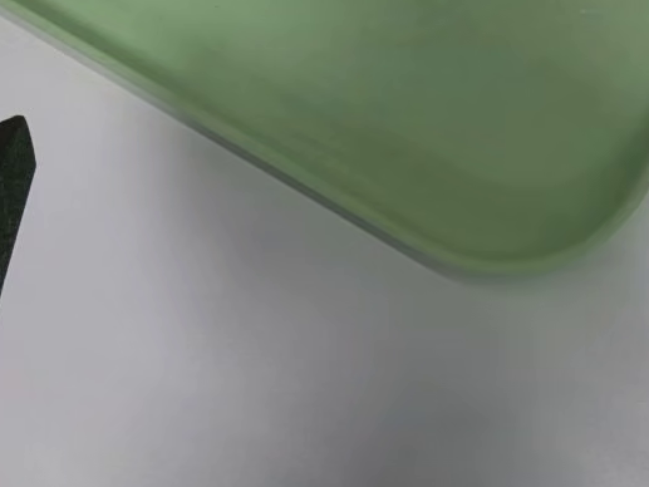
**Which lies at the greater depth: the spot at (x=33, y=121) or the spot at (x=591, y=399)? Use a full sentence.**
Checking the spot at (x=33, y=121) against the spot at (x=591, y=399), the farther from the camera turns out to be the spot at (x=33, y=121).

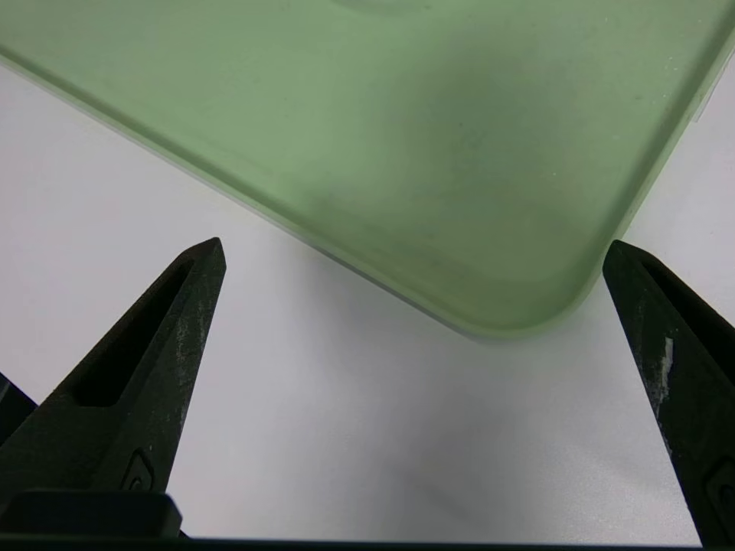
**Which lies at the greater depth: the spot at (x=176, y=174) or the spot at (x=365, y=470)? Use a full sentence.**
Checking the spot at (x=176, y=174) against the spot at (x=365, y=470), the farther from the camera turns out to be the spot at (x=176, y=174).

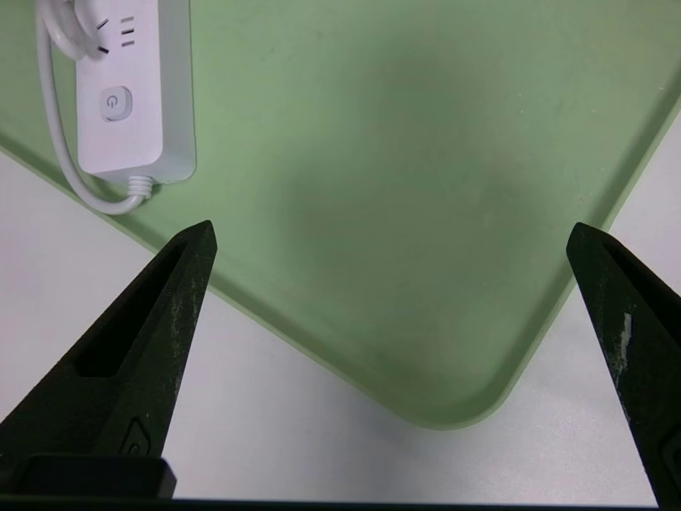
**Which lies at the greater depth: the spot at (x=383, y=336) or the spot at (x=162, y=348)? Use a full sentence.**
Checking the spot at (x=383, y=336) against the spot at (x=162, y=348), the farther from the camera turns out to be the spot at (x=383, y=336).

